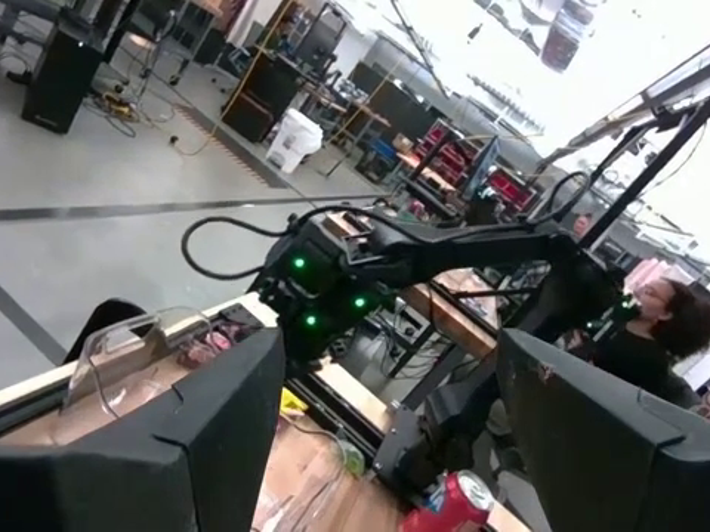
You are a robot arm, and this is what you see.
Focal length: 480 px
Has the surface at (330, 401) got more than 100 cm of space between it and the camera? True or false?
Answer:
false
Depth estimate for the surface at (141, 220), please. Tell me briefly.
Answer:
Close to 275.6 cm.
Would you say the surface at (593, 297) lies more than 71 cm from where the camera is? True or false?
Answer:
false
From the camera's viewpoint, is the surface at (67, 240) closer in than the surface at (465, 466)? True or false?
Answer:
false
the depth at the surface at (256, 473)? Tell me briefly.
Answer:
I'd estimate 8.5 cm.
